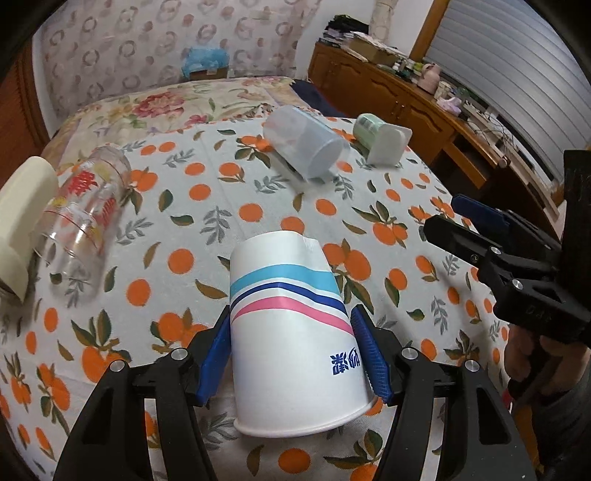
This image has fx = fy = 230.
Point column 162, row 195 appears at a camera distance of 7.2 inches.
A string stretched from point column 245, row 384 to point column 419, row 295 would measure 7.0 inches.
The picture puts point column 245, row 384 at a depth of 3.0 inches.
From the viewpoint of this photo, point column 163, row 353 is 4.8 inches away.
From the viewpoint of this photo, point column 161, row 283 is 5.7 inches away.
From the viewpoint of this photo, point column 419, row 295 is 7.4 inches away.
